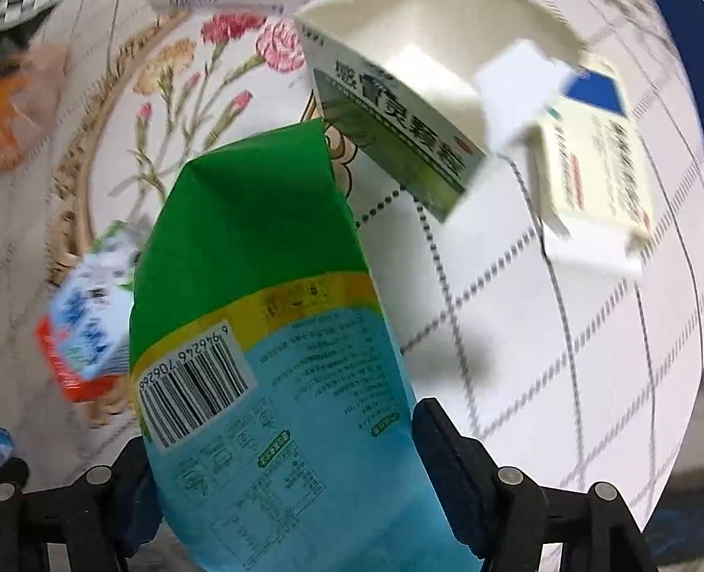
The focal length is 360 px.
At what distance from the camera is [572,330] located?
0.576ft

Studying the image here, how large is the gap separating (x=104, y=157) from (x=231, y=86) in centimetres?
10.8

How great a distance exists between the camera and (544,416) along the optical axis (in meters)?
0.17

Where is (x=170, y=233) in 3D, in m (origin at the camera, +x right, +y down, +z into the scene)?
(-0.046, -0.014, 0.085)

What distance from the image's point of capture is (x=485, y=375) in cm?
17.4

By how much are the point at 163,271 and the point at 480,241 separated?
0.506 feet

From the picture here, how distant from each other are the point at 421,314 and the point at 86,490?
15.8 cm

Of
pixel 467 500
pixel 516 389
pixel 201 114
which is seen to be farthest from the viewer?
pixel 201 114

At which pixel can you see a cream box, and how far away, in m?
(598,169), 0.162 m

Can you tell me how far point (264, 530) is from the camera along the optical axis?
7.8 cm

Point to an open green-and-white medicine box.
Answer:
(399, 105)

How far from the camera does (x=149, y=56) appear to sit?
21.7cm

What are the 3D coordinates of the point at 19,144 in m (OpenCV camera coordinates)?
(-0.303, -0.144, 0.211)

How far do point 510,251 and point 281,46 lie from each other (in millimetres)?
199

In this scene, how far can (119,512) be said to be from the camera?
2.12 inches

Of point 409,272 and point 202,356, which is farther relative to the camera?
point 409,272

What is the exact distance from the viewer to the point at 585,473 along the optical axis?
0.16 meters

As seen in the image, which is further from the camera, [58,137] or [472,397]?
[58,137]

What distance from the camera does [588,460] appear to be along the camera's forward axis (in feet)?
0.54
